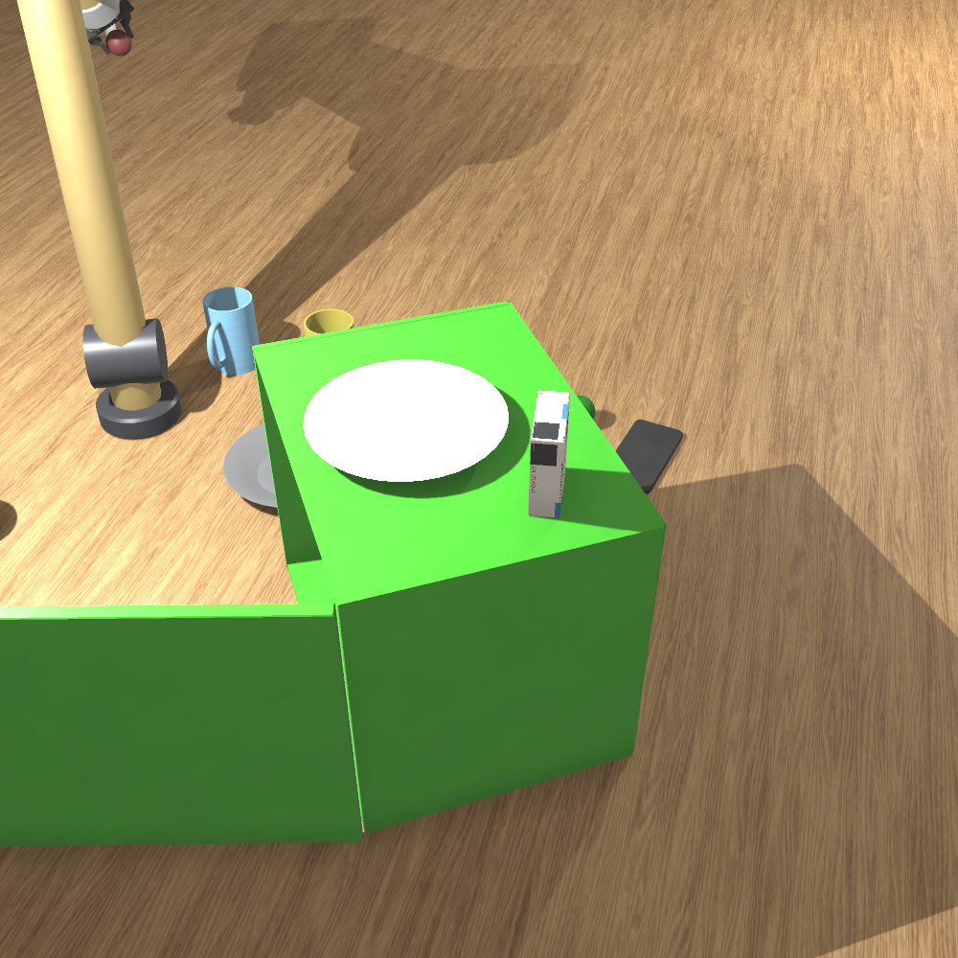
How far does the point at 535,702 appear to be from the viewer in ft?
3.374

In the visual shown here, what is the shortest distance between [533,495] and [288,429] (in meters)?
0.258

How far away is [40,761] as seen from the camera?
0.971 meters

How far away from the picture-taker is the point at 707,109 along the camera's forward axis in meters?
2.490

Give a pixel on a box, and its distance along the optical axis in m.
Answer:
(548, 453), 0.901 m

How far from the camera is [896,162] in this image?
2.269 meters

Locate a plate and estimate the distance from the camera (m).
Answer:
(405, 421), 1.046 m

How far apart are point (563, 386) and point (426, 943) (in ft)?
1.755

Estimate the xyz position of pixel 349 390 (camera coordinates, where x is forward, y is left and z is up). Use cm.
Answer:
(107.2, 12.6, 8.6)

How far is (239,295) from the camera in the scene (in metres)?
1.665

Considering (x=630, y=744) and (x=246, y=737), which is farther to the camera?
(x=630, y=744)

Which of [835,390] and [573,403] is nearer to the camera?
[573,403]

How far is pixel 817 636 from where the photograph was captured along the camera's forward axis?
4.151ft

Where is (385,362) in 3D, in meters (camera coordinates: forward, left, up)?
(1.101, 0.093, 0.116)

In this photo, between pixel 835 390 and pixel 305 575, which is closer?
pixel 305 575

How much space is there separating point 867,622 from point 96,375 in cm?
103.7

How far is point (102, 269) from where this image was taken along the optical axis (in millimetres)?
1420

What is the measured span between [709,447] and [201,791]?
849 mm

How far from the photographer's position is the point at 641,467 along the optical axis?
1489 millimetres
